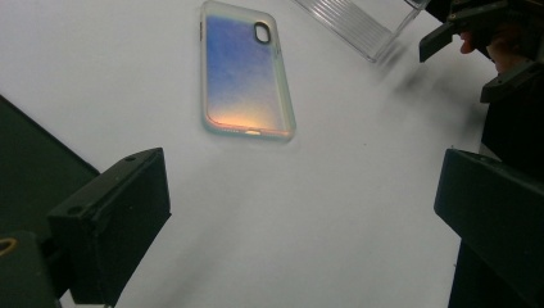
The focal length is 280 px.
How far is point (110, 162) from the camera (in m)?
0.17
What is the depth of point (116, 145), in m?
0.17
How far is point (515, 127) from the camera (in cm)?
36.3
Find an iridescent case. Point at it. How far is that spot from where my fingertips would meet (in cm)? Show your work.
Where the fingertips would meet: pixel (296, 159), depth ≈ 11.2 cm
Iridescent case: pixel (246, 71), depth ≈ 24.8 cm
Forward = object depth - fingertip depth = 24.8 - 11.2 = 13.6 cm
Right of the fingertips ≈ -3.2 cm
Down from the fingertips ≈ -7.6 cm
Distance = √(forward² + right² + down²) = √(13.6² + (-3.2)² + (-7.6)²) = 15.9 cm
